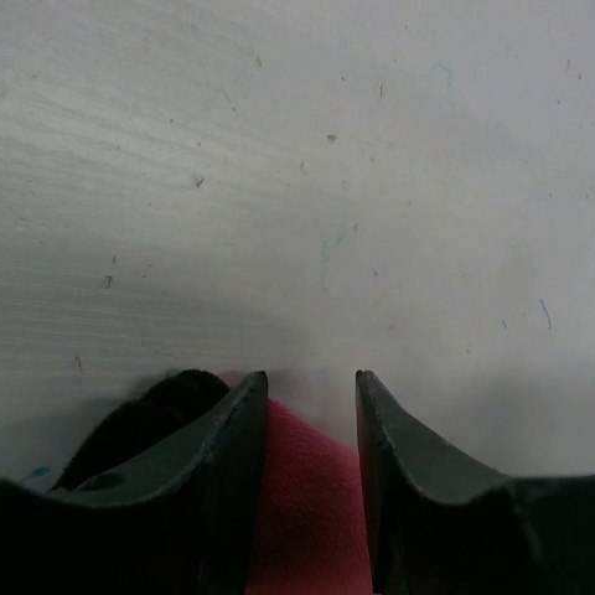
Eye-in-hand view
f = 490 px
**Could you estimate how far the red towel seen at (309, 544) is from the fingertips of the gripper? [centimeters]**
4.6 centimeters, roughly.

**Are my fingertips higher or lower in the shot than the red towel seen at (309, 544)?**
In the shot, the fingertips appear higher than the red towel seen at (309, 544).

